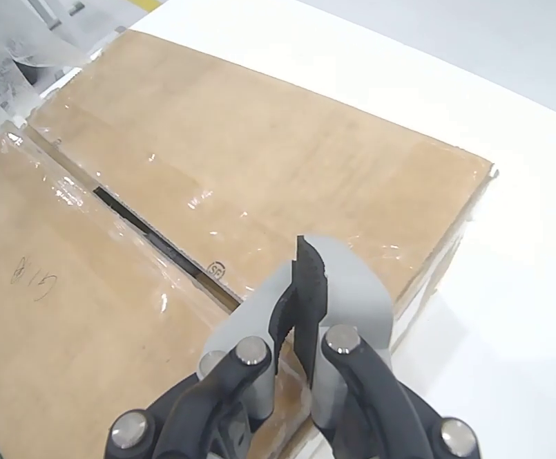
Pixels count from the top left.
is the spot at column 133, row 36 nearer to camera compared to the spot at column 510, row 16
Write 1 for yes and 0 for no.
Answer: 1
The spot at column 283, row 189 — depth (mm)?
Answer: about 165 millimeters
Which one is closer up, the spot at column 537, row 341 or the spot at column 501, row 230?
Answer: the spot at column 537, row 341
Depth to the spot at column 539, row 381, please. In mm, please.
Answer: about 221 millimeters
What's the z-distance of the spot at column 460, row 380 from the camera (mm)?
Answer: about 238 millimeters
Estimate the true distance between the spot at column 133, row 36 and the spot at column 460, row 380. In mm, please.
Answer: about 385 millimeters
